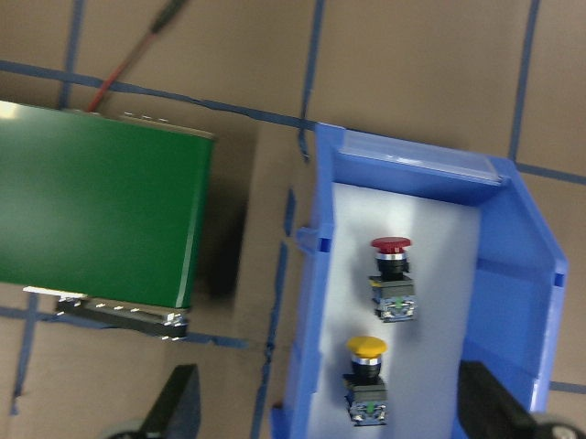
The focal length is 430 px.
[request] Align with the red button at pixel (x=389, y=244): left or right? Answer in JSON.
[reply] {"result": "right"}
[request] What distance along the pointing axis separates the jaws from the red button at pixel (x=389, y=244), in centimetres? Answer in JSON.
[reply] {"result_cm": 24.0}
